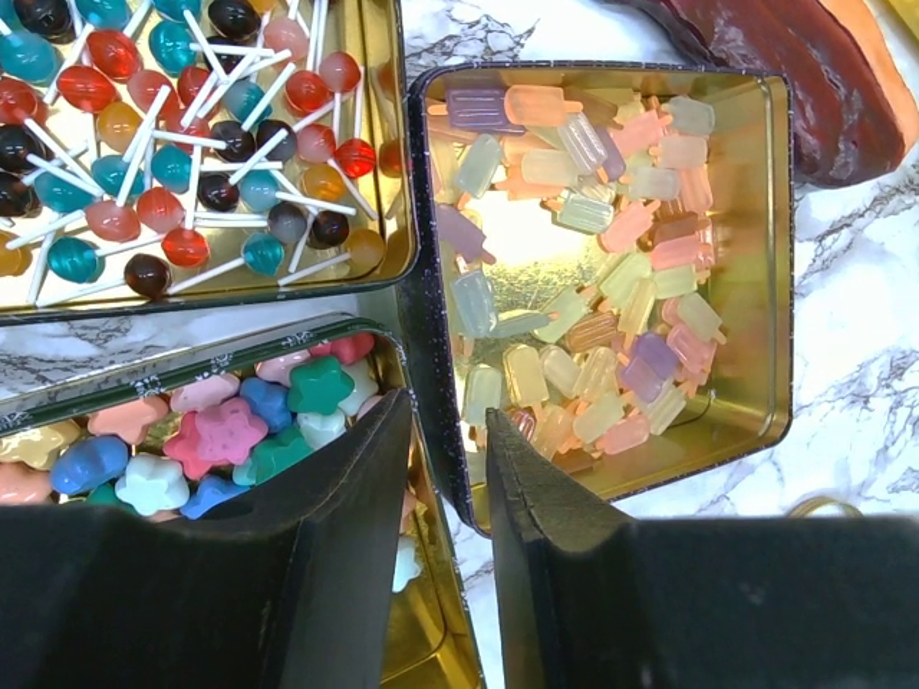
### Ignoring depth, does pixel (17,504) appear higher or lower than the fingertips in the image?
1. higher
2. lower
2. lower

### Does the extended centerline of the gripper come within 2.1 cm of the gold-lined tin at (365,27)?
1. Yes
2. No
2. No

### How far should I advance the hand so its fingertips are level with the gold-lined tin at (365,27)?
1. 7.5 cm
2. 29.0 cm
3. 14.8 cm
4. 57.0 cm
3. 14.8 cm

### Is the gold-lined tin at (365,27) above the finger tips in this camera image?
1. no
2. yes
2. yes

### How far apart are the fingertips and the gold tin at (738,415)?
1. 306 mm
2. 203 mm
2. 203 mm

